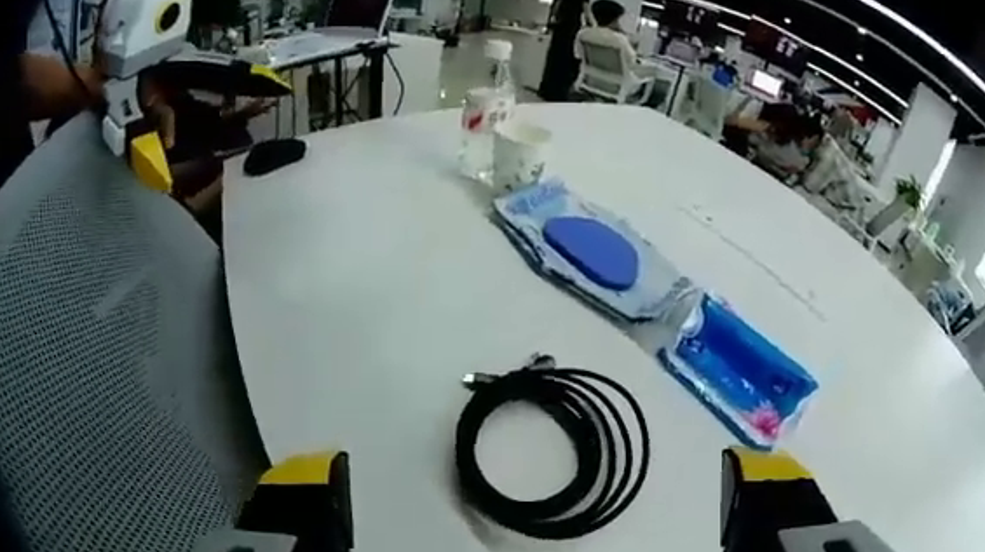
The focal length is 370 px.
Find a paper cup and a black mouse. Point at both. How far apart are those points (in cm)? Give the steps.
Paper cup: pixel (520, 140), depth ≈ 40.2 cm
Black mouse: pixel (269, 155), depth ≈ 40.1 cm
Difference in the image plane ≈ 36.5 cm
Depth difference = 40.2 − 40.1 = 0.1 cm
Total distance = √(difference in the image plane² + depth difference²) = √(36.5² + 0.1²) = 36.5 cm
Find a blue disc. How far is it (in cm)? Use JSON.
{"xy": [590, 244], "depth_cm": 36.8}
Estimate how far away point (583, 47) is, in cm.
250.7
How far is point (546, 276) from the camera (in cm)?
34.1
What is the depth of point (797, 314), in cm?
38.5
